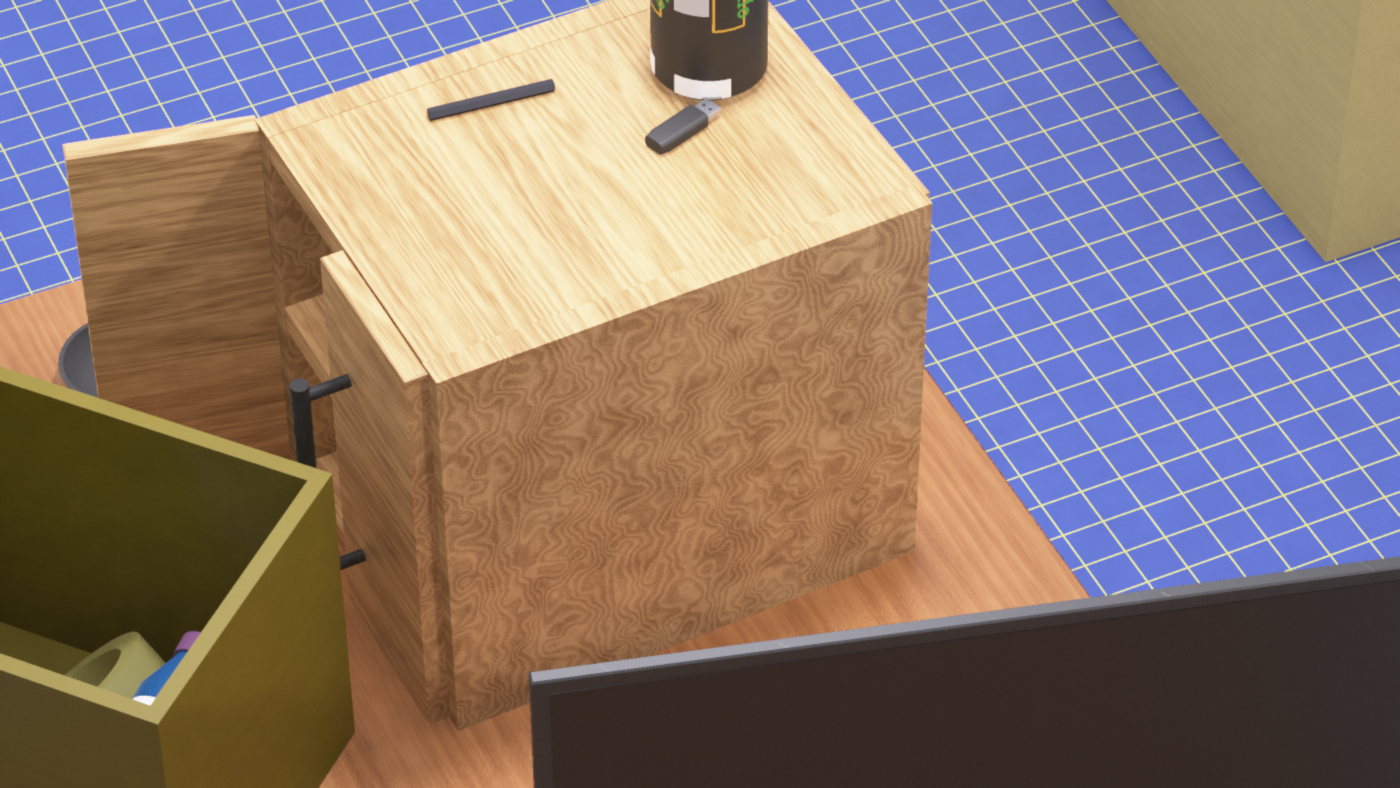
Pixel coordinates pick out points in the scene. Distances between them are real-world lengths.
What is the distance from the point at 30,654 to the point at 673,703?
0.658 metres

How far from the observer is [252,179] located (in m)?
2.496

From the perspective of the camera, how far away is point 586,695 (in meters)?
2.020

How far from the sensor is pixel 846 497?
8.404ft

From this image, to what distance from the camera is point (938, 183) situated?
416.5cm

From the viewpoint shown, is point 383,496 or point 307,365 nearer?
point 383,496

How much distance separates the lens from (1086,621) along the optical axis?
6.718ft

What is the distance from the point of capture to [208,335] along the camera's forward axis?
8.447 ft

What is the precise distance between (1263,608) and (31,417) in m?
0.757

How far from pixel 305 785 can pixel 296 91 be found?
6.148 ft

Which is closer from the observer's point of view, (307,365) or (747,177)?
(747,177)

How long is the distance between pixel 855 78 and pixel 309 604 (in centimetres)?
196.6

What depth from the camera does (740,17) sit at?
2443 mm

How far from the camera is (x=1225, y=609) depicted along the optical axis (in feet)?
6.754

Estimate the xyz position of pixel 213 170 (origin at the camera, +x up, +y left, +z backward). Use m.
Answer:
(0.130, 0.283, -2.485)

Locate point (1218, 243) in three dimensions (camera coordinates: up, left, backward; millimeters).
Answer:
(145, -498, -4104)

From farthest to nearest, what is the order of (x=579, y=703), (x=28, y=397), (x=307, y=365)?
(x=307, y=365) > (x=28, y=397) > (x=579, y=703)
